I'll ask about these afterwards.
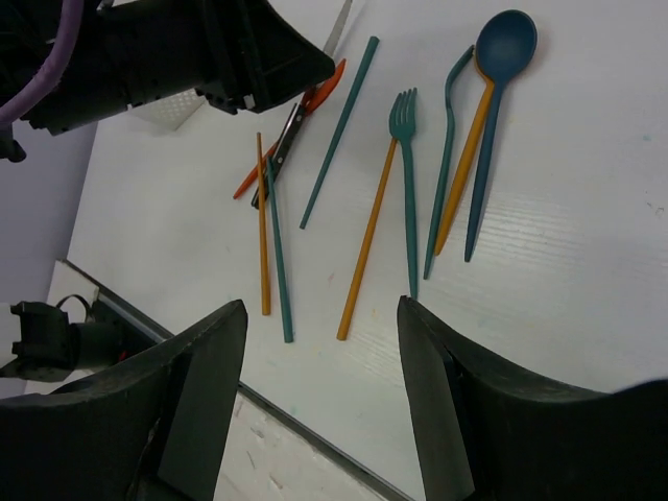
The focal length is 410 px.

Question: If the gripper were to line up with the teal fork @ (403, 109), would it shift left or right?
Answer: right

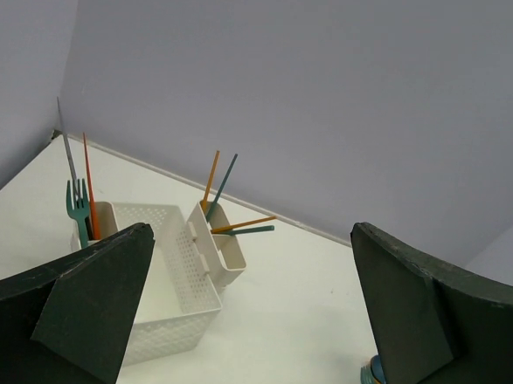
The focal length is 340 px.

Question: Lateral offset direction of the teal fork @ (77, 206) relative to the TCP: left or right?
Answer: left

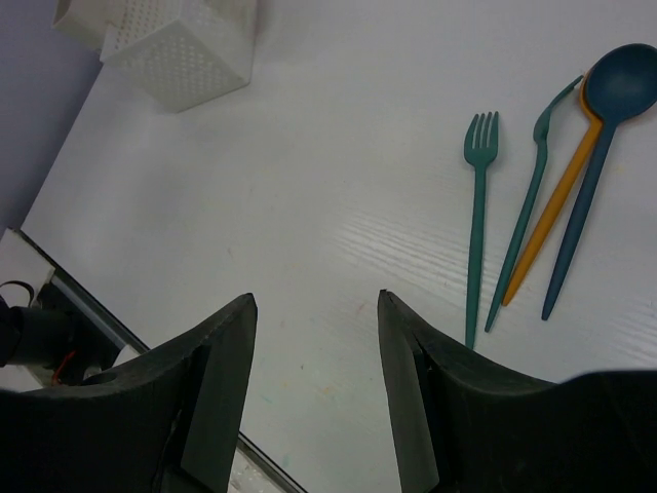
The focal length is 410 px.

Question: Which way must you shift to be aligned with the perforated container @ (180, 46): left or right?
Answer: left

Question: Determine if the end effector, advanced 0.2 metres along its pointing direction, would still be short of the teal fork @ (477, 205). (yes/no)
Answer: no

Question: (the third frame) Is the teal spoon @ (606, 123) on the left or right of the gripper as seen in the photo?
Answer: right

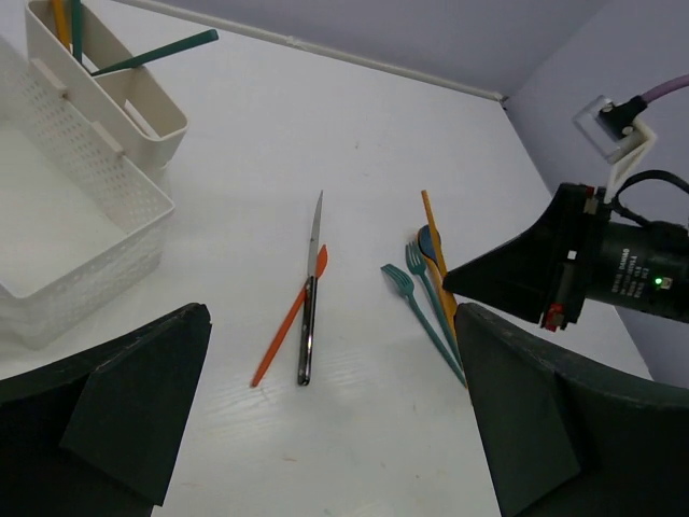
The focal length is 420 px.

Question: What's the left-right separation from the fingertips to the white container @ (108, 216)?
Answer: 0.214 metres to the left

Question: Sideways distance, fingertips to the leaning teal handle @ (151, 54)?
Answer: 0.135 metres to the left

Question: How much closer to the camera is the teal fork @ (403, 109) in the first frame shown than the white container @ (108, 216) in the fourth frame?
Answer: 0.051 metres

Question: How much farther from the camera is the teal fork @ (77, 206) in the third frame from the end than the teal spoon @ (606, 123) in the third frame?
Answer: 0.107 metres

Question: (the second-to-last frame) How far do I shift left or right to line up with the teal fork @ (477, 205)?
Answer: 0.108 metres to the right

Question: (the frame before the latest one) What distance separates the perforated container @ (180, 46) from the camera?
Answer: about 0.400 metres

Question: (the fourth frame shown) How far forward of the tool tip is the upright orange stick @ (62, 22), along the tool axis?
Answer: about 0.241 metres

